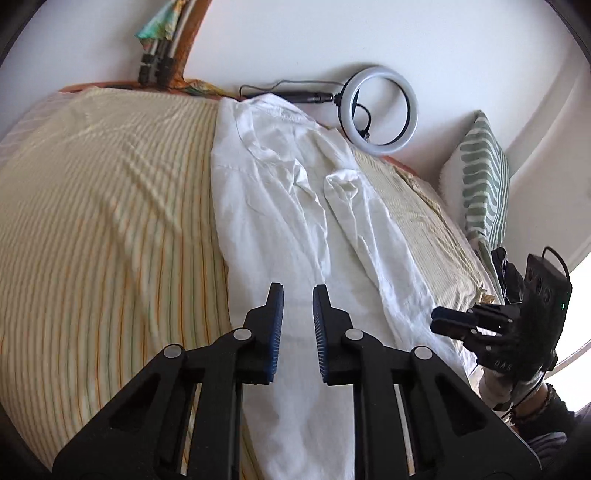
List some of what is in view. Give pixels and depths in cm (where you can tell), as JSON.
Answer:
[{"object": "green-striped pillow", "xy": [480, 177], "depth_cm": 61.5}, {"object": "white shirt", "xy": [280, 221], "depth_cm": 20.7}, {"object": "ring light", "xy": [384, 110]}, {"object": "yellow striped sheet", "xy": [103, 221], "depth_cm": 14.2}]

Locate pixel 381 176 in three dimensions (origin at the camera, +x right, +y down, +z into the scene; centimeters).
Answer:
(19.7, -13.0, 48.4)

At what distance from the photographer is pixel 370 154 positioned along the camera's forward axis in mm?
556

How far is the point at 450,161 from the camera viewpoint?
0.705 meters

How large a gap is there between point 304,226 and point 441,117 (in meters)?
0.746

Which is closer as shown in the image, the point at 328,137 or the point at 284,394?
the point at 284,394

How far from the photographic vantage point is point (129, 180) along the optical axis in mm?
179

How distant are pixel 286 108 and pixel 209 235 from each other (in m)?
0.369

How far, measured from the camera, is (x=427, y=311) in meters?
0.243

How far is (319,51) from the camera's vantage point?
1.302ft

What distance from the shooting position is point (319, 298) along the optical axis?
0.100 m

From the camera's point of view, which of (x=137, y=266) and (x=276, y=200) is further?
(x=276, y=200)

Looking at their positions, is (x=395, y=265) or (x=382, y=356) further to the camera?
(x=395, y=265)

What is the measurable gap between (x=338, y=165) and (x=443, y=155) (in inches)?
27.84

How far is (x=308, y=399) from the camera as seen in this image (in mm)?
120

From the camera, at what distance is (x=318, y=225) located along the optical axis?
24.6cm

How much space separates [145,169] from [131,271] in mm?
120

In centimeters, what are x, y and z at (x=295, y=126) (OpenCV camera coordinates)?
(-0.1, -19.8, 39.3)
